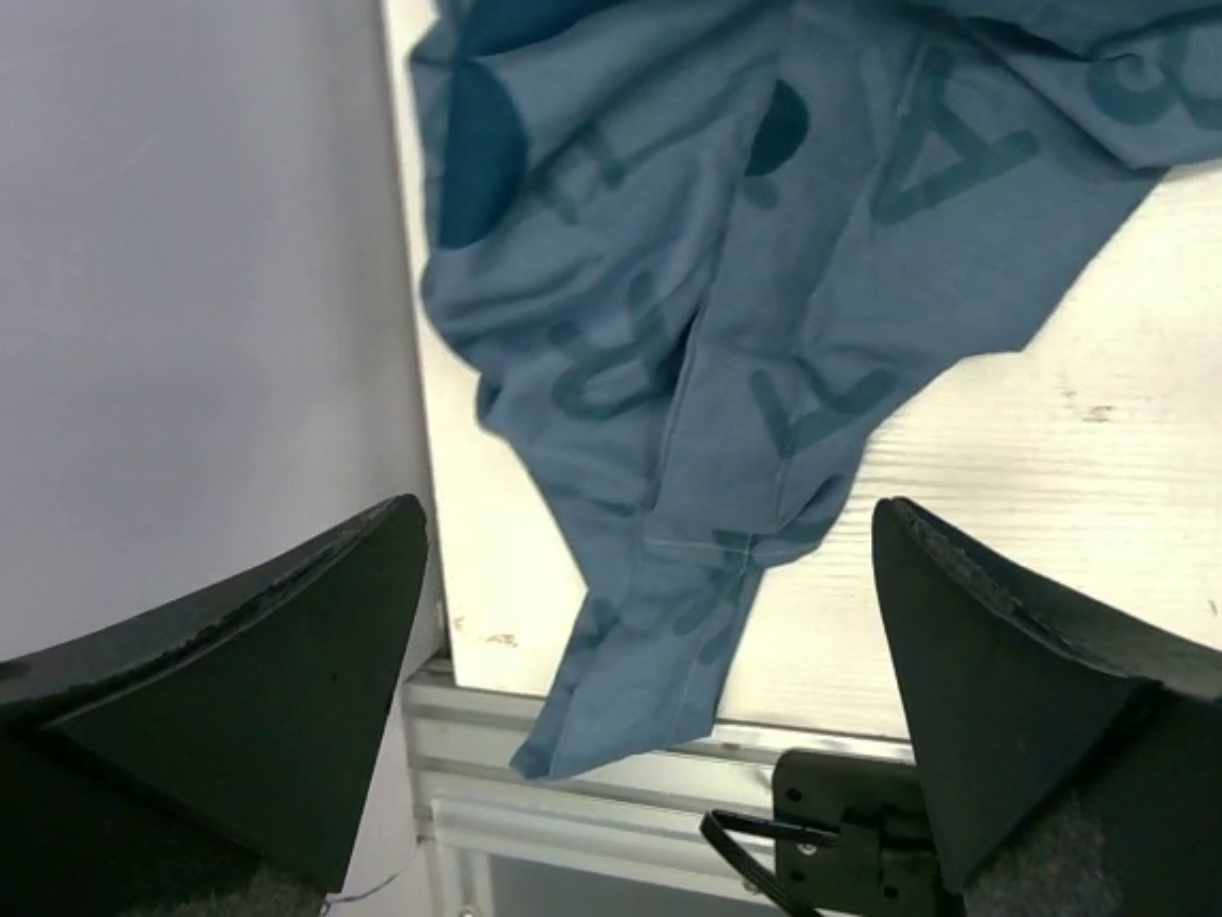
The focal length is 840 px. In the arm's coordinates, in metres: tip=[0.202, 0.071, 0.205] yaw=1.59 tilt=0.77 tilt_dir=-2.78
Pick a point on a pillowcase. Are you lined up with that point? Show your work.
Pillowcase: at (727, 319)
Spot straight below the gripper: (817, 384)
Gap right in the image ≈ -0.026 m
Gap up in the image ≈ 0.024 m
Image right, in the arm's axes = (cos(yaw), sin(yaw)) = (cos(1.59), sin(1.59)) = (-0.019, 1.000)
Image up, in the arm's axes = (-sin(yaw), cos(yaw)) = (-1.000, -0.019)
Move = gap right × image right + gap up × image up = -0.026 × (-0.019, 1.000) + 0.024 × (-1.000, -0.019) = (-0.024, -0.026) m
Goal = tip + move = (0.202, 0.071) + (-0.024, -0.026) = (0.178, 0.045) m
Length of the move = √((-0.024)² + (-0.026)²) = 0.035 m
Lined up (within 0.02 m)? 0.035 ≥ 0.02, so no
